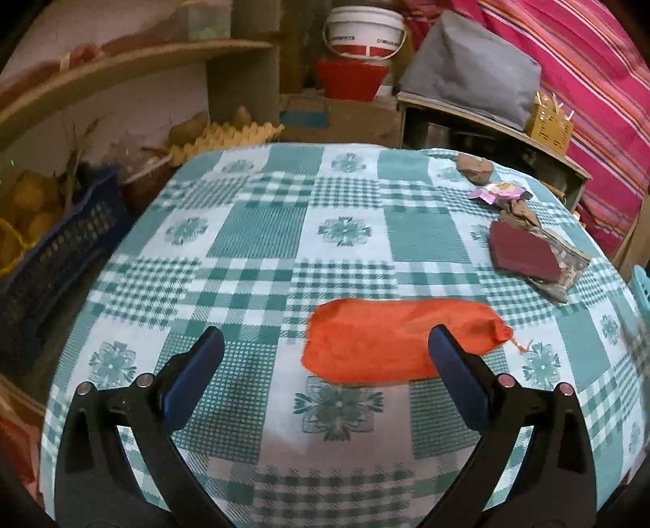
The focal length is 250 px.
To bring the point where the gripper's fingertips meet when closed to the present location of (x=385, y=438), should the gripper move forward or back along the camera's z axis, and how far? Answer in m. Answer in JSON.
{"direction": "back", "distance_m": 0.025}

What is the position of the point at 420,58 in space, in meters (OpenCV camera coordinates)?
(0.349, -0.728, 0.646)

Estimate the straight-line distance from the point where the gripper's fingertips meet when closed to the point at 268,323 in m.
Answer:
0.047

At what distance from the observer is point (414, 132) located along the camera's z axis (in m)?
0.770

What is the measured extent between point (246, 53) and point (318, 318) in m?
0.766

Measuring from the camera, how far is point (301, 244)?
0.705 feet

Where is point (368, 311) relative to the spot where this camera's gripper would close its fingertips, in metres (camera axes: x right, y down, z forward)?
(0.028, 0.000, 0.028)

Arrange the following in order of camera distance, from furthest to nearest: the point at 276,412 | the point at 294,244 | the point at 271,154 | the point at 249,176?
the point at 271,154
the point at 249,176
the point at 294,244
the point at 276,412

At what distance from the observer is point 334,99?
1.959 feet

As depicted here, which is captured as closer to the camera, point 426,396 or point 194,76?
point 426,396

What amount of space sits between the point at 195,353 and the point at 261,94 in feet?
2.455

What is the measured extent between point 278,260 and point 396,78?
0.955 meters

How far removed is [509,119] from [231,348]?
3.151 feet

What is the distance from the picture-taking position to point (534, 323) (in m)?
0.153

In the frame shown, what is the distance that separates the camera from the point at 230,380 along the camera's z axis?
128 millimetres

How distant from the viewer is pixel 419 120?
0.736m

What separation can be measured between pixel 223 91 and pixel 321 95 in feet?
1.039

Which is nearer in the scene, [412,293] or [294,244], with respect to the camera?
[412,293]

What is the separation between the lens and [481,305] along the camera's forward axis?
0.509 ft

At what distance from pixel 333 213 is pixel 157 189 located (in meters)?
0.354

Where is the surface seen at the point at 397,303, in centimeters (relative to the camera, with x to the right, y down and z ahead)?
(5.1, 3.2, 16.9)

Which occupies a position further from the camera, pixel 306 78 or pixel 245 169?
pixel 306 78

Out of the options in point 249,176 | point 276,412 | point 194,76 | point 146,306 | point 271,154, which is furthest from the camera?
point 194,76

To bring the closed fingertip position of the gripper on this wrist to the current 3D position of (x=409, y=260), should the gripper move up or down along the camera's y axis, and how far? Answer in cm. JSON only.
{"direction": "up", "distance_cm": 3.3}

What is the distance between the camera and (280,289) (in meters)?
0.179

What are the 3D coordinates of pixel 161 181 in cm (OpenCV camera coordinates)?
(-30.4, -14.4, 37.9)

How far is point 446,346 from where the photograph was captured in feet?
0.309
